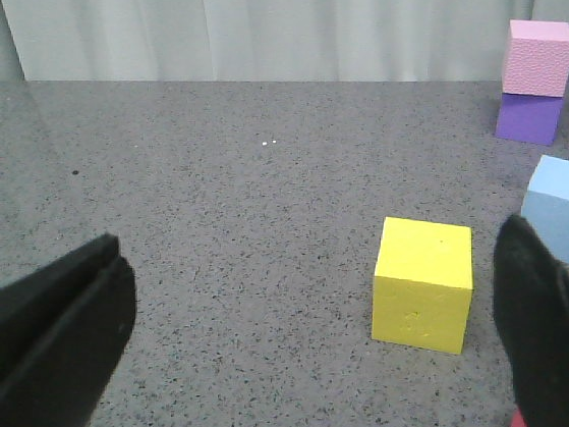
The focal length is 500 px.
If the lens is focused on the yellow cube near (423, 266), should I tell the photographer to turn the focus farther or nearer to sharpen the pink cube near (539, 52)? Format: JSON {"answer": "farther"}
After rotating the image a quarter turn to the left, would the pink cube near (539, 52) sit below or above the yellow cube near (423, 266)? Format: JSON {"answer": "above"}
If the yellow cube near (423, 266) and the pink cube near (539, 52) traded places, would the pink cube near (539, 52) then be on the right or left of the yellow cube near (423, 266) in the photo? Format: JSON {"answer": "left"}
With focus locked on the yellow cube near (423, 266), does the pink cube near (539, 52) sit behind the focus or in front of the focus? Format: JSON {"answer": "behind the focus"}
